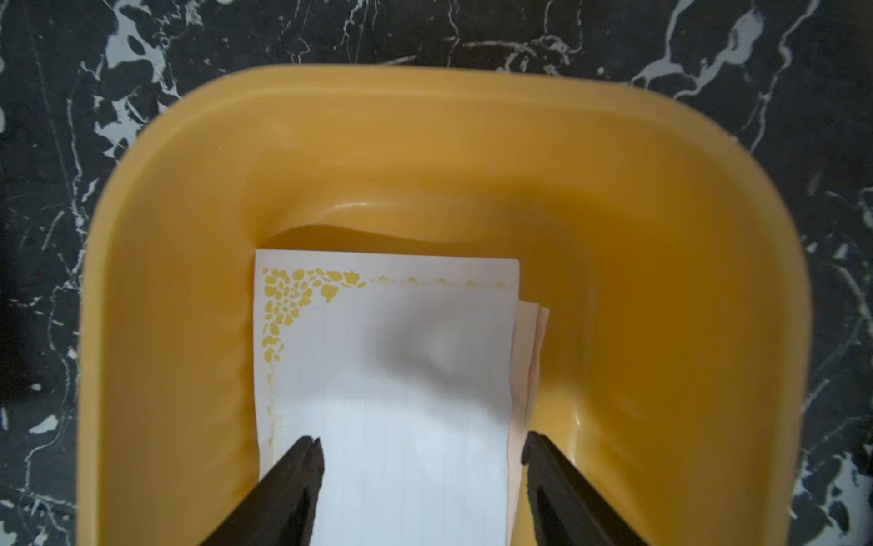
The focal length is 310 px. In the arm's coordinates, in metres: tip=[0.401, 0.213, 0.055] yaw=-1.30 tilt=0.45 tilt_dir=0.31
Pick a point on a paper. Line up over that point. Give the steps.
Paper: at (387, 378)
Where the gripper would land: (426, 423)
Gap right in the image ≈ -0.015 m
Gap up in the image ≈ 0.014 m
Image right, in the arm's axes = (cos(yaw), sin(yaw)) = (cos(-1.30), sin(-1.30)) = (0.267, -0.964)
Image up, in the arm's axes = (-sin(yaw), cos(yaw)) = (0.964, 0.267)
Move = gap right · image right + gap up · image up = -0.015 · (0.267, -0.964) + 0.014 · (0.964, 0.267) = (0.009, 0.018) m
New position = tip + move = (0.401, 0.213) + (0.009, 0.018) = (0.410, 0.231) m
Length of the move = √(0.009² + 0.018²) = 0.02012 m
Already lined up (within 0.02 m)? 0.02012 ≥ 0.02, so no
